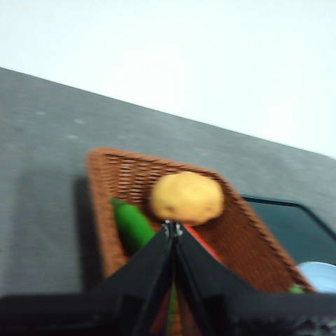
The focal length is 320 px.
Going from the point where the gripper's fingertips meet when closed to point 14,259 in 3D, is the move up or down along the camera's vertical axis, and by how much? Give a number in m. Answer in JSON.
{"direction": "down", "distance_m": 0.048}

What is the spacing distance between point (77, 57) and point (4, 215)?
1.644ft

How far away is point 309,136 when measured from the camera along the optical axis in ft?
3.517

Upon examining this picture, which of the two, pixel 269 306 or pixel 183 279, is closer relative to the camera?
pixel 269 306

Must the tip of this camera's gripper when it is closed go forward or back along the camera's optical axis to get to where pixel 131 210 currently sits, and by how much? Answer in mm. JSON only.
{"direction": "forward", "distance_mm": 199}

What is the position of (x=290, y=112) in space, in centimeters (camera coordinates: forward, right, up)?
(99.4, 38.5, 17.5)

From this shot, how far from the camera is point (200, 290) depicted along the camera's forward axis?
0.080m

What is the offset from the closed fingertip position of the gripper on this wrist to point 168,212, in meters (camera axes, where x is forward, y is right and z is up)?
(0.233, -0.003, -0.019)

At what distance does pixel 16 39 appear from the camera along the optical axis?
660 millimetres

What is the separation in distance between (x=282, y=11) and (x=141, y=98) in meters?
0.424

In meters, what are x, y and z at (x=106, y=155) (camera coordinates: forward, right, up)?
(0.373, -0.072, 0.015)

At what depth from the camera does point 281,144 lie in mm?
1048

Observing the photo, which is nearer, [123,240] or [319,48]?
[123,240]

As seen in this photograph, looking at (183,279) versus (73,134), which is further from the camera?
(73,134)

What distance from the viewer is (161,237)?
4.47 inches

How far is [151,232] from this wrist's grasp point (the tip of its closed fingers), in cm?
18.2

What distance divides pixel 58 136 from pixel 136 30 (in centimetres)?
36.1

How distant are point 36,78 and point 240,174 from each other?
0.485 meters

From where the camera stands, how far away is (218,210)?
38.4 centimetres

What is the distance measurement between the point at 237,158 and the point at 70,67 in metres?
0.434

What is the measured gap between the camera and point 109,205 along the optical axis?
28.0 centimetres

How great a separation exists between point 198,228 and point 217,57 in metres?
0.569

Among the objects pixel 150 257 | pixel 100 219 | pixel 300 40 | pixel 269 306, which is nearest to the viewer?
pixel 269 306

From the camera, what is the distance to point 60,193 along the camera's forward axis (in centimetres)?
37.6

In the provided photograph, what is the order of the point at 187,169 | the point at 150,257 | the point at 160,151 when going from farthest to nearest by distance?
the point at 160,151 > the point at 187,169 > the point at 150,257

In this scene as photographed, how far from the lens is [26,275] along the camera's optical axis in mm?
263

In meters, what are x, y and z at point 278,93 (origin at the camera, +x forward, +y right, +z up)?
(0.944, 0.330, 0.222)
